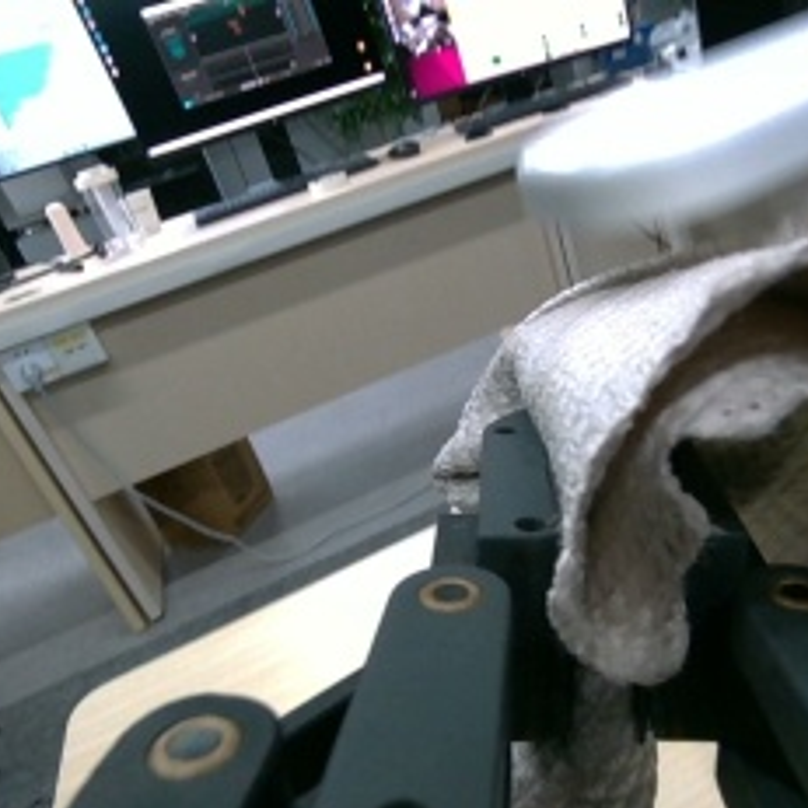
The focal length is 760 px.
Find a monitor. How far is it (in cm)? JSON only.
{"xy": [470, 43], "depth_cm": 190.6}
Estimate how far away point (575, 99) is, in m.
1.854
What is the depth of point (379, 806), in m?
0.049
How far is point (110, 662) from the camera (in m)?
1.644
